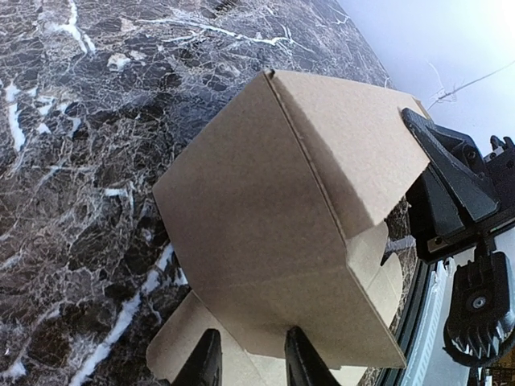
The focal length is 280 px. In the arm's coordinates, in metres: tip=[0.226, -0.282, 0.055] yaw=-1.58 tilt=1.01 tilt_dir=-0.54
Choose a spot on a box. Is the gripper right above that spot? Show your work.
Box: pixel (276, 201)
Spot straight below the gripper: (201, 331)
Gap right in the image ≈ -0.018 m, ignoring height (the point only appears right of the landing spot because of the viewpoint)
Gap up in the image ≈ 0.041 m
Image right, in the arm's axes = (cos(yaw), sin(yaw)) = (cos(-1.58), sin(-1.58)) = (-0.009, -1.000)
Image up, in the arm's axes = (-sin(yaw), cos(yaw)) = (1.000, -0.009)
Move = gap right * image right + gap up * image up = -0.018 * (-0.009, -1.000) + 0.041 * (1.000, -0.009) = (0.041, 0.018) m
Target = tip + move = (0.226, -0.282) + (0.041, 0.018) = (0.267, -0.264) m
Distance to move = sqrt(0.041^2 + 0.018^2) = 0.045 m
Lined up (within 0.02 m)? 0.045 >= 0.02, so no
